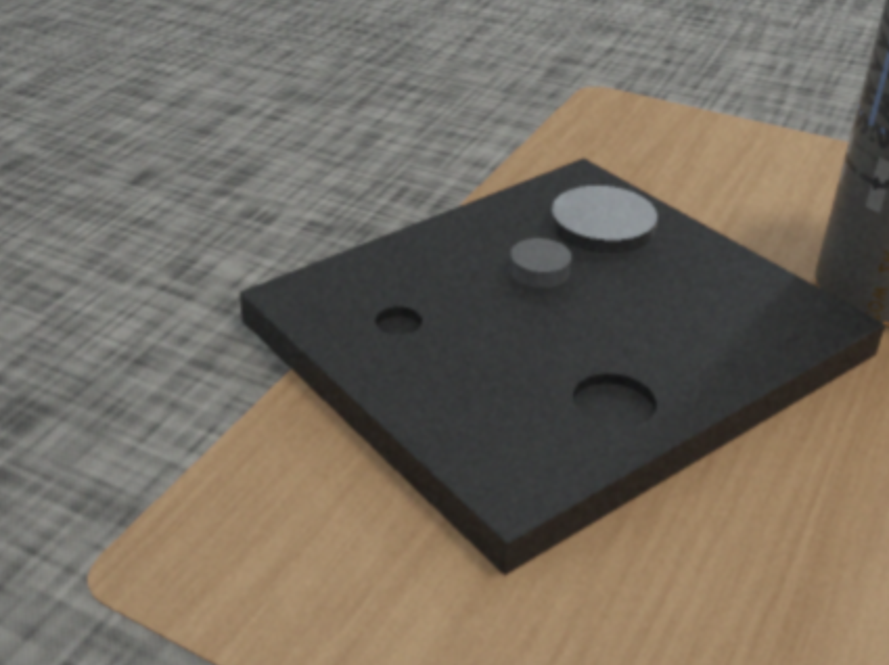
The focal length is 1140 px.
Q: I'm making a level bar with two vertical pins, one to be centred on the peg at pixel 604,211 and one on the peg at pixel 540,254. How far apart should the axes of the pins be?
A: 4.5 centimetres
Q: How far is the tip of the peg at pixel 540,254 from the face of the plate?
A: 0.8 centimetres
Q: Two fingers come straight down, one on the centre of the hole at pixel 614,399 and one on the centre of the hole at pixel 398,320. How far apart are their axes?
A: 8.6 centimetres
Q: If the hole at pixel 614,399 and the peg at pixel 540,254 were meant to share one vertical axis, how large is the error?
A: 8.0 centimetres
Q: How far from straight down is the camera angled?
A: 53 deg
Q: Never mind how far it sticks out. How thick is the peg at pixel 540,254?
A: 2.4 centimetres
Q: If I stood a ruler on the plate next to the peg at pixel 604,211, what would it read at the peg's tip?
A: 0.7 centimetres
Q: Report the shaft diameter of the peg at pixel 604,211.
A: 4.3 centimetres
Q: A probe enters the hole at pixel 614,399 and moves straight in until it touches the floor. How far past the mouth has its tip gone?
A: 0.5 centimetres
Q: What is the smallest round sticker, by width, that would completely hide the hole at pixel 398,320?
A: 1.8 centimetres
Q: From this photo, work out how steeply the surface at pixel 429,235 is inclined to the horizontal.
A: 0 deg
